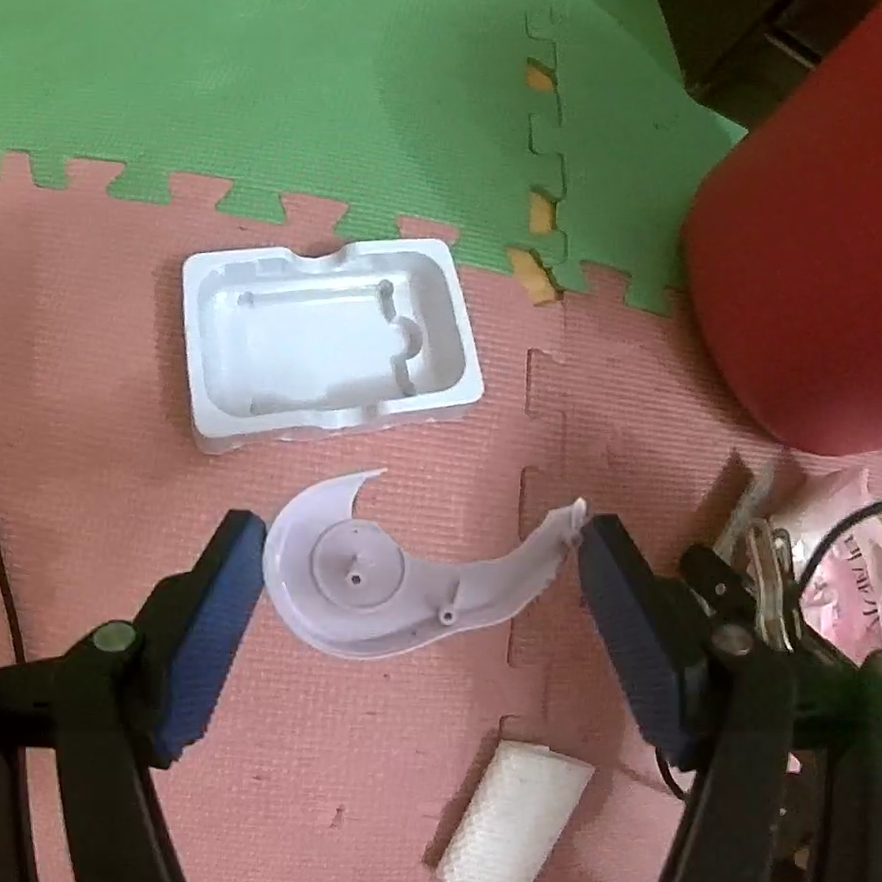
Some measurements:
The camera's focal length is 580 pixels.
What is the length of the white moulded plastic tray at its widest or tallest, whichever is longer in m? -> 0.117 metres
How far into the scene is the white moulded plastic tray, counting from the camera in m? -> 0.248 metres
